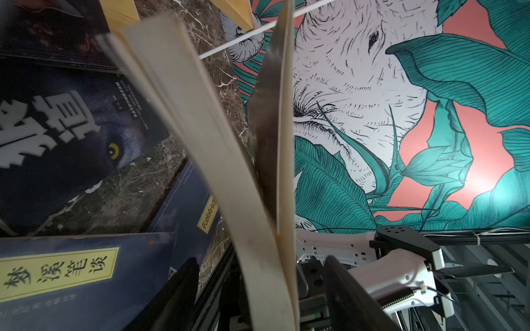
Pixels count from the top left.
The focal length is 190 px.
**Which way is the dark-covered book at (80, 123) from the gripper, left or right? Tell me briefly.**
Aligning the TCP with the dark-covered book at (80, 123) requires a shift to the left.

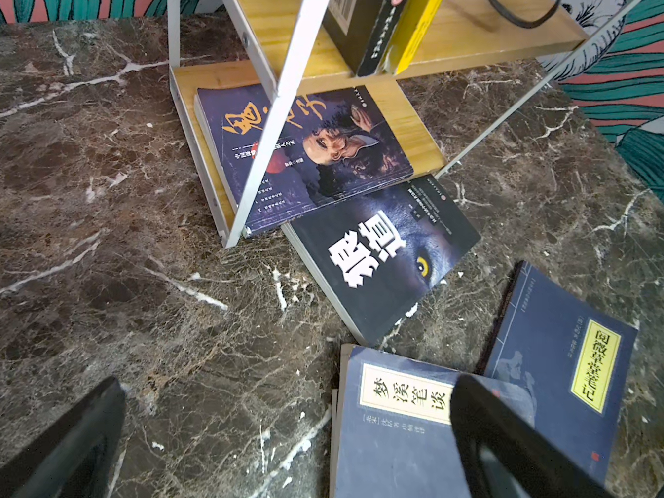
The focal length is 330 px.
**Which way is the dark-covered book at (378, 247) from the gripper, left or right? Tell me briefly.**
Aligning the TCP with the dark-covered book at (378, 247) requires a shift to the right.

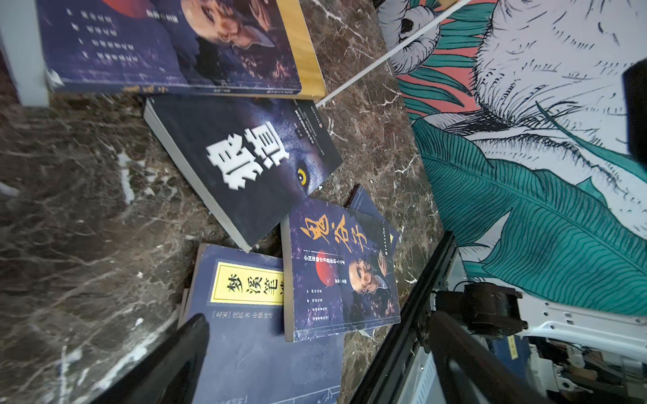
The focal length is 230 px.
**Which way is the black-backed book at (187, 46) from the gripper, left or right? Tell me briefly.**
Aligning the TCP with the black-backed book at (187, 46) requires a shift to the left.

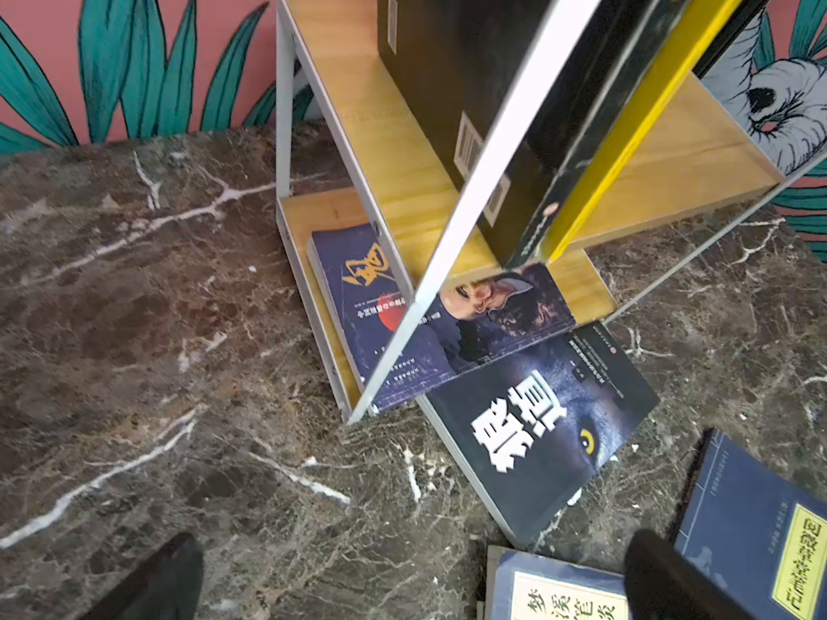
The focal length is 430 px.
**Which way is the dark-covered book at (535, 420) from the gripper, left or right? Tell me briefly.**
Aligning the TCP with the dark-covered book at (535, 420) requires a shift to the right.

